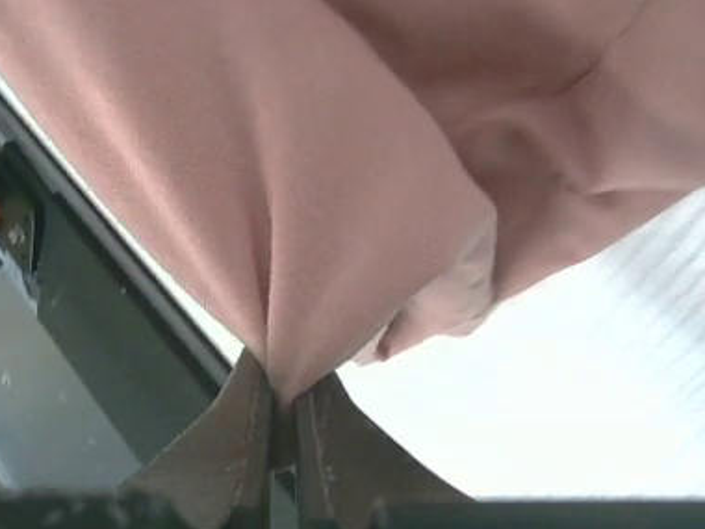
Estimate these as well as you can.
Q1. Say the depth of the point at (375, 455). Tell me briefly.
A1. It's about 8.9 centimeters away.

Q2. Where along the depth axis is the point at (255, 401), counting from the camera? Tell me briefly.
A2. 10.9 centimeters or so.

Q3. Report the depth value at the point at (262, 73). Tell me briefly.
A3. Around 15.1 centimeters.

